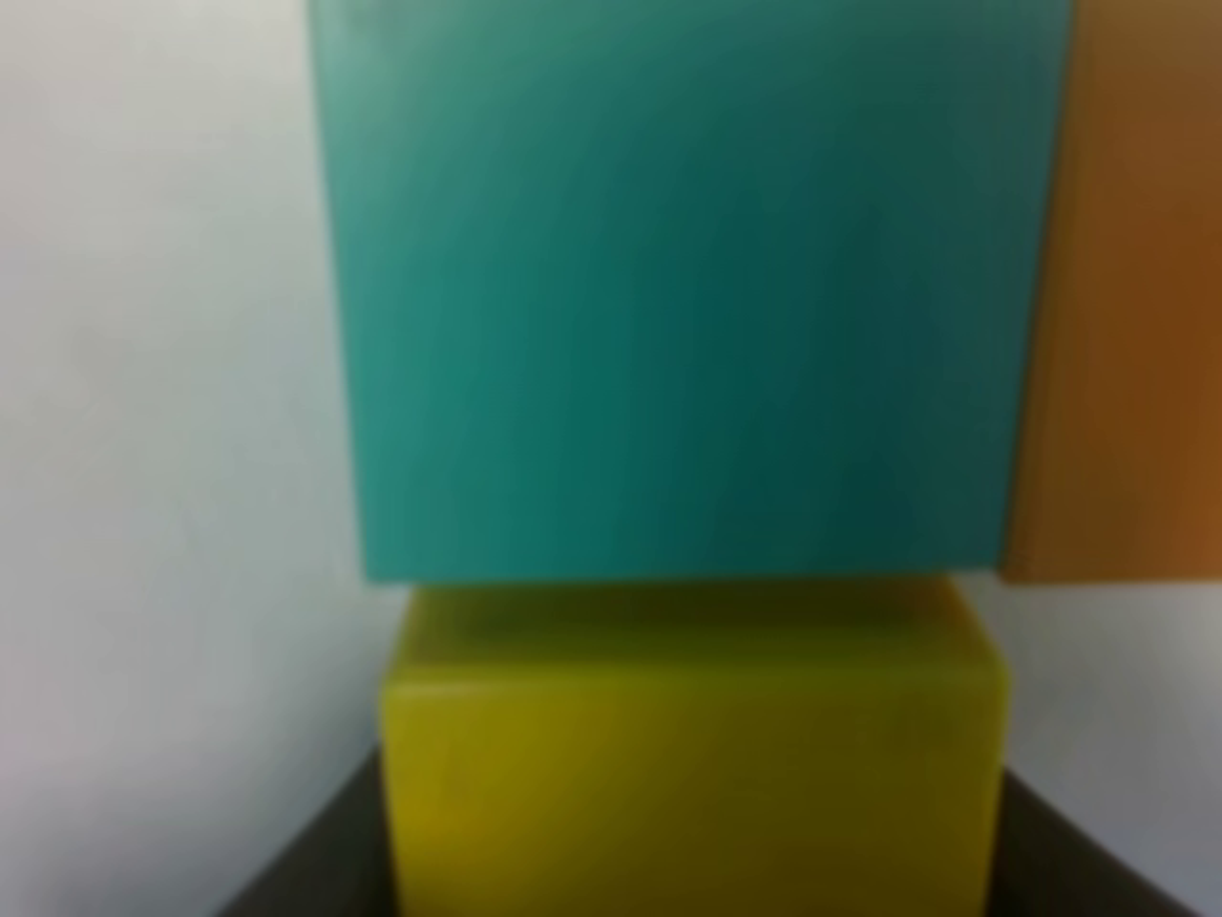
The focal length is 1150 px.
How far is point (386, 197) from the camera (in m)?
0.071
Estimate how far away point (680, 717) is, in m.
0.085
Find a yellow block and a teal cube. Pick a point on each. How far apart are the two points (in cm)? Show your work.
Yellow block: at (745, 749), depth ≈ 8.6 cm
Teal cube: at (684, 262), depth ≈ 7.4 cm
Offset in the image plane ≈ 3.5 cm
Depth offset = 8.6 − 7.4 = 1.2 cm
Distance = √(offset in the image plane² + depth offset²) = √(3.5² + 1.2²) = 3.7 cm
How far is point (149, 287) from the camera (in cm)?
9.8
